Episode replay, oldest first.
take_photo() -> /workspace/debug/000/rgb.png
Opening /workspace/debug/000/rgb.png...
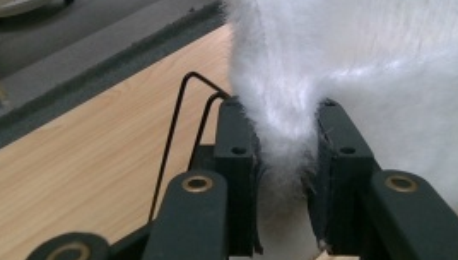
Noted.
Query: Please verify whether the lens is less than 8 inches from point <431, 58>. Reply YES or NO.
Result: YES
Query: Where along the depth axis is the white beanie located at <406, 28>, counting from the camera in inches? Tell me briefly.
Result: Approximately 4.1 inches.
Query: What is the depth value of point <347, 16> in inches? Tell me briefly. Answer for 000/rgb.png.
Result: It's about 3.7 inches away.
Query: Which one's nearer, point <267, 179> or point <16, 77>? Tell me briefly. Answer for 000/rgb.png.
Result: Point <267, 179> is closest.
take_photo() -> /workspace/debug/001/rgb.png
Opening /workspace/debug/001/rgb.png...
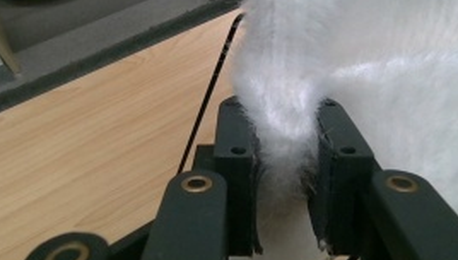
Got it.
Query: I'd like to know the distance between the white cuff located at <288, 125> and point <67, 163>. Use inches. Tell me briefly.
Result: Just about 12.8 inches.
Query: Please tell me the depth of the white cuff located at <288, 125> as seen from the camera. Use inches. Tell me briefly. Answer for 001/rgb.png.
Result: Around 3.5 inches.
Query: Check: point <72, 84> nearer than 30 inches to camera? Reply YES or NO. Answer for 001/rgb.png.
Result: YES
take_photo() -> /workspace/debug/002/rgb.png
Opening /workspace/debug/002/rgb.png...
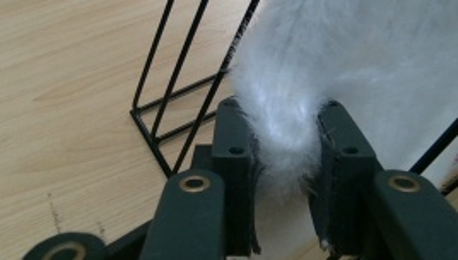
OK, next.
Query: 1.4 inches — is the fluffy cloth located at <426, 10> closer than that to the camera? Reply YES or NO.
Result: NO
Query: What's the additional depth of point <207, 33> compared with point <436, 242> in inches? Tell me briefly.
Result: Depth difference is 10.1 inches.
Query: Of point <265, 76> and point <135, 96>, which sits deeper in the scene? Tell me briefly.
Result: Point <135, 96>, by depth.
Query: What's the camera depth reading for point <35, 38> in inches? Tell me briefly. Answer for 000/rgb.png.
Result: The depth is 62.0 inches.
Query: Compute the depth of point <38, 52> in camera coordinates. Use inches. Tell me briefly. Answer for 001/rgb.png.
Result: I'd estimate 55.3 inches.
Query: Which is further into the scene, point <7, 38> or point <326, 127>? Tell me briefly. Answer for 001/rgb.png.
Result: That's point <7, 38>.
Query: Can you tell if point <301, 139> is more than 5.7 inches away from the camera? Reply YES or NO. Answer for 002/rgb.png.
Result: NO
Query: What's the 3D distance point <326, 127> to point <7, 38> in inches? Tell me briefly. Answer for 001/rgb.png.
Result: I get 66.9 inches.
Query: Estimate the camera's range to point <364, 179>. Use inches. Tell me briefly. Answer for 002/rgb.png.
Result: Somewhere near 2.8 inches.
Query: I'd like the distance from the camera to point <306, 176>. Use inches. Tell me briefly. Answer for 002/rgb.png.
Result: 3.4 inches from the camera.
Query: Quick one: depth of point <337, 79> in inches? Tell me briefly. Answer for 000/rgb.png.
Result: It's roughly 4.0 inches from the lens.
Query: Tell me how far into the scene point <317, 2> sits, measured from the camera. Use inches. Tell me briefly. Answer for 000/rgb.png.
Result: It's about 3.5 inches away.
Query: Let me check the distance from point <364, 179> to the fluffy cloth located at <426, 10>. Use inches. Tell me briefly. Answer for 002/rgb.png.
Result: Around 1.8 inches.
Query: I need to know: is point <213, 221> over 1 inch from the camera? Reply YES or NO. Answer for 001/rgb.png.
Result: YES
